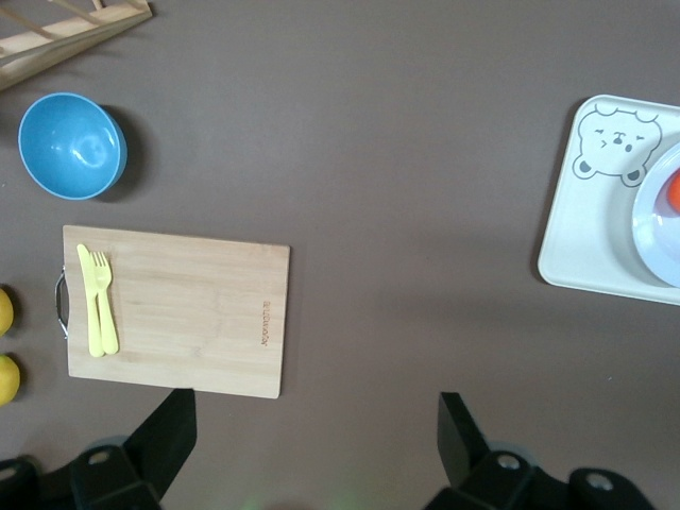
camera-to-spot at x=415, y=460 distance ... 66.2 cm
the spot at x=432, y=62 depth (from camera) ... 55.2 cm
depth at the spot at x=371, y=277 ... 60.9 cm
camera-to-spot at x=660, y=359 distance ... 62.2 cm
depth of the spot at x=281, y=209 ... 59.3 cm
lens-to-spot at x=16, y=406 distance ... 65.9 cm
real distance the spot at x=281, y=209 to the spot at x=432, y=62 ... 28.9 cm
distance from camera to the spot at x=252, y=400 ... 64.8 cm
